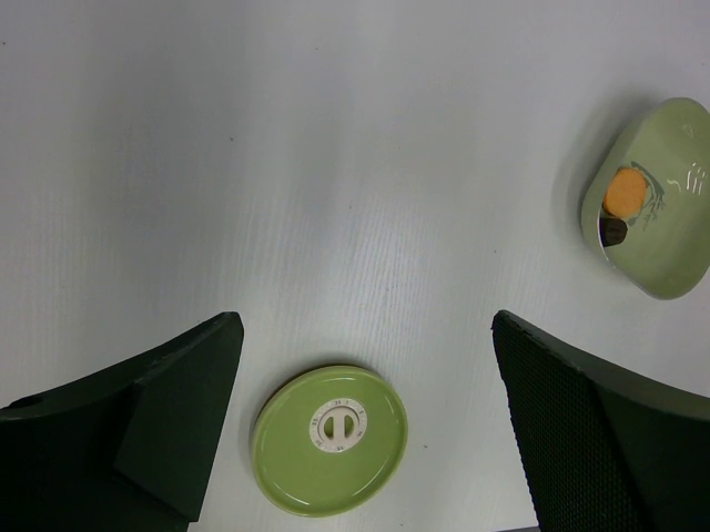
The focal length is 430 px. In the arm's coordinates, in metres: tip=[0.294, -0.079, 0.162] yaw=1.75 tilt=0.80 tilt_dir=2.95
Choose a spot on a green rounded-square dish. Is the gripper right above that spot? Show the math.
Green rounded-square dish: at (666, 244)
Going straight down, the gripper lands at: (289, 266)
Offset right in the image ≈ 0.342 m
Offset up in the image ≈ 0.001 m
Image right, in the arm's axes = (cos(yaw), sin(yaw)) = (cos(1.75), sin(1.75)) = (-0.178, 0.984)
Image up, in the arm's axes = (-sin(yaw), cos(yaw)) = (-0.984, -0.178)
Move = offset right × image right + offset up × image up = 0.342 × (-0.178, 0.984) + 0.001 × (-0.984, -0.178) = (-0.062, 0.336) m
Goal = tip + move = (0.294, -0.079) + (-0.062, 0.336) = (0.232, 0.257) m
Length of the move = √((-0.062)² + 0.336²) = 0.342 m
Lined up (within 0.02 m)? 0.342 ≥ 0.02, so no
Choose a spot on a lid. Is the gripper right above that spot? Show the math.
Lid: at (330, 440)
Going straight down, the gripper lands at: (289, 266)
Offset right in the image ≈ 0.025 m
Offset up in the image ≈ -0.128 m
Image right, in the arm's axes = (cos(yaw), sin(yaw)) = (cos(1.75), sin(1.75)) = (-0.178, 0.984)
Image up, in the arm's axes = (-sin(yaw), cos(yaw)) = (-0.984, -0.178)
Move = offset right × image right + offset up × image up = 0.025 × (-0.178, 0.984) + (-0.128) × (-0.984, -0.178) = (0.122, 0.047) m
Goal = tip + move = (0.294, -0.079) + (0.122, 0.047) = (0.416, -0.032) m
Length of the move = √(0.122² + 0.047²) = 0.131 m
Lined up (within 0.02 m)? 0.131 ≥ 0.02, so no
